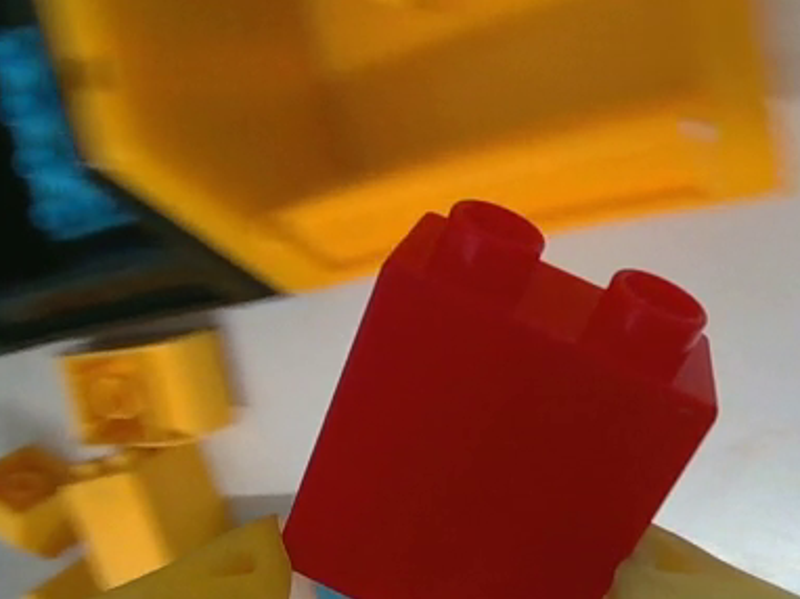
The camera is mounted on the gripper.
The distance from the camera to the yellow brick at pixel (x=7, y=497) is 28.3 cm.
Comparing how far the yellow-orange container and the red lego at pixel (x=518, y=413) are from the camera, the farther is the yellow-orange container.
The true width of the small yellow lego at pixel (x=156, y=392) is 3.2 cm.
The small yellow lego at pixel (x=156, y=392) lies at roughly 25.1 cm from the camera.
